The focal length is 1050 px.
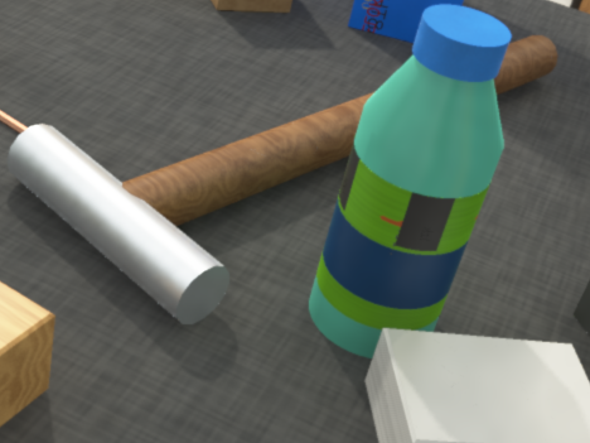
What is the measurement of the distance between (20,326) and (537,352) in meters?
0.183

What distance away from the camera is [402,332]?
0.377 m

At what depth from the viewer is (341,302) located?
0.398m

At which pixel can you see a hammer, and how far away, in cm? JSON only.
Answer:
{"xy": [201, 188], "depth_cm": 43.7}

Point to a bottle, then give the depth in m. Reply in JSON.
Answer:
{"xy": [414, 183], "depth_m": 0.360}

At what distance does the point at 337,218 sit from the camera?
1.287 feet

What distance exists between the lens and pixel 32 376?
34.2 centimetres

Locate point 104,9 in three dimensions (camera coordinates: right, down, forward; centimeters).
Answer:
(-10.9, -12.1, 59.8)

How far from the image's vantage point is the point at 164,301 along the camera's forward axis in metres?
0.390

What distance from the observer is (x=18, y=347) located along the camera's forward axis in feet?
1.068

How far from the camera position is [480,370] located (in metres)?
0.369

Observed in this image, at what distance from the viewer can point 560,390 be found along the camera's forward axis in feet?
1.212

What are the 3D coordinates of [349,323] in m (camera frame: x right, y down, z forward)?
(0.021, 0.039, 0.400)
